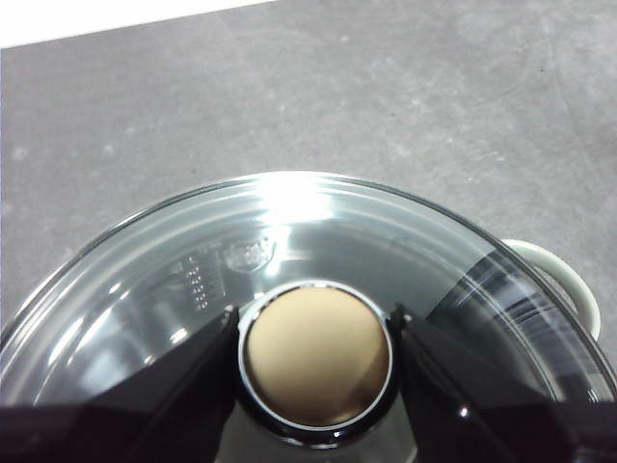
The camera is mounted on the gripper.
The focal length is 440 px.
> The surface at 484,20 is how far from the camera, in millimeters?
Somewhere near 615 mm.
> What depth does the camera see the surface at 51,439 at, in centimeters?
It's 5.2 cm away.
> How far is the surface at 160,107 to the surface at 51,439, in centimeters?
My estimate is 46.1 cm.
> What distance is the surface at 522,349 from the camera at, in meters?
I'd estimate 0.191 m.
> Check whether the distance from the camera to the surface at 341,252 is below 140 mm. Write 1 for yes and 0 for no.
0
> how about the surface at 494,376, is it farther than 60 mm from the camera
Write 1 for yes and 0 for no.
1
